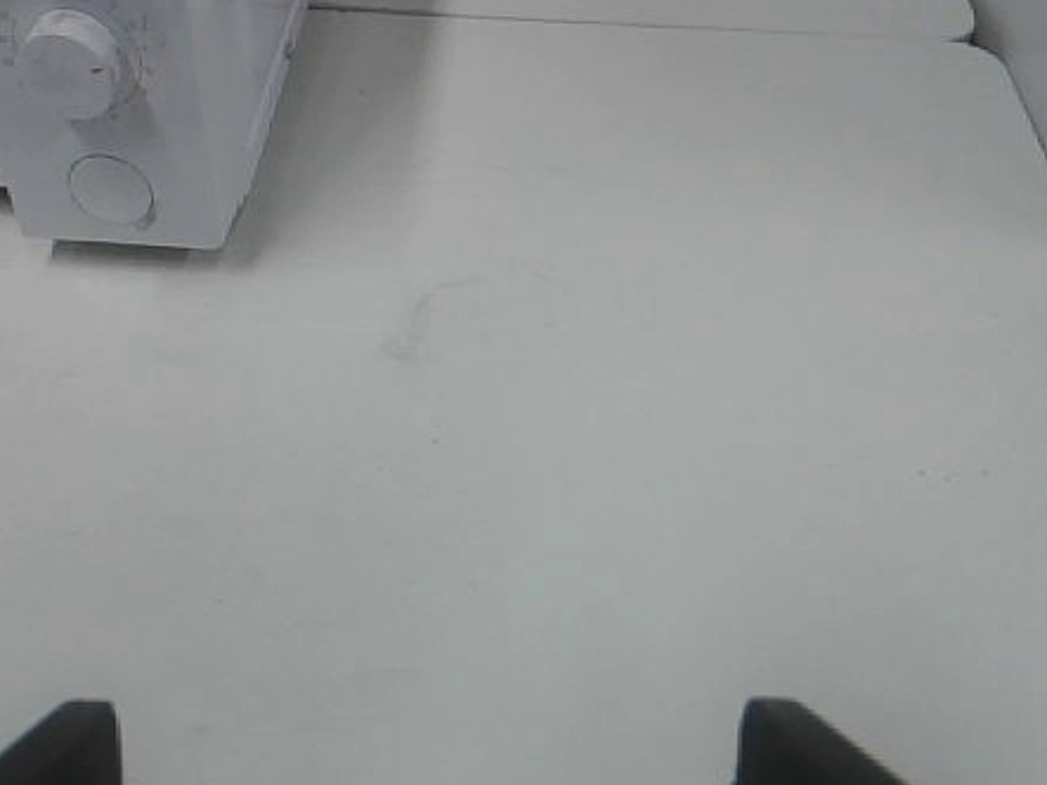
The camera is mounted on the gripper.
(1) How wide is the button seen at (112, 190), so I know how far to open the claw? Use inches. Tell me briefly.
Solution: 1.4 inches wide.
(2) How far is the button seen at (112, 190) from me, looking through this camera? Use inches. Tell me briefly.
Solution: About 19.8 inches from the camera.
